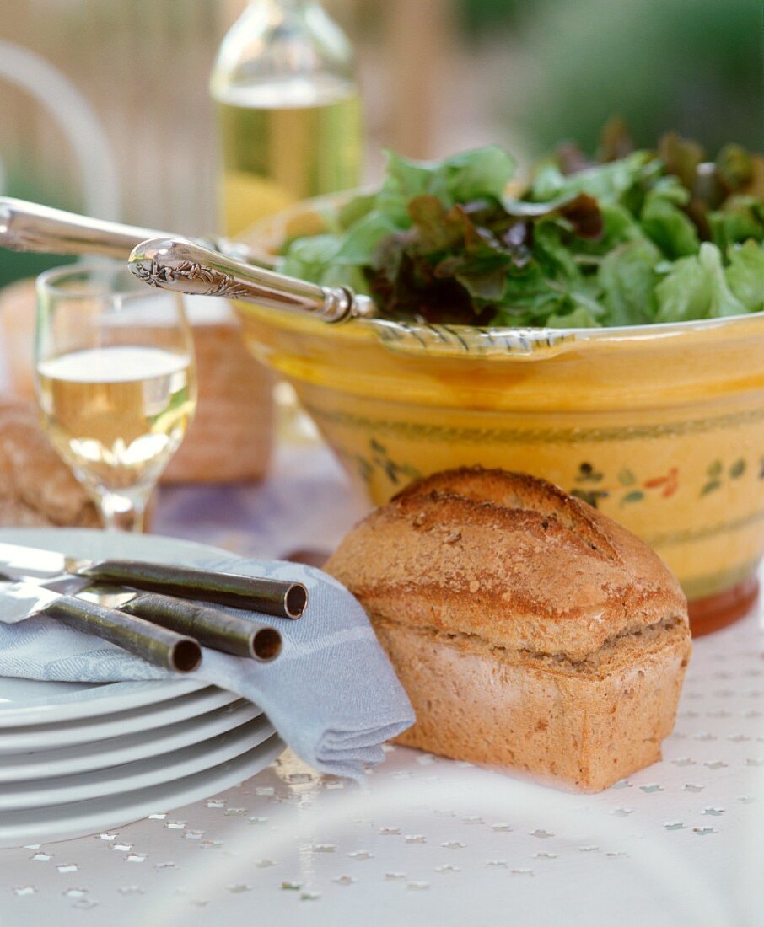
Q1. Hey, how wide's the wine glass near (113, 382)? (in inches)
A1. Looks like 2.9 in.

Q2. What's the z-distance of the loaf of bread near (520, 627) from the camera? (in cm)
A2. Roughly 74.4 cm.

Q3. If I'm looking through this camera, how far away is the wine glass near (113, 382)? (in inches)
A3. 34.0 in.

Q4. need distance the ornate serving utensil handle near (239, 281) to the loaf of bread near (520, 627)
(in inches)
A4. approx 7.0 in

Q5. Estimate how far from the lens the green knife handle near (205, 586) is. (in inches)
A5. 29.3 in.

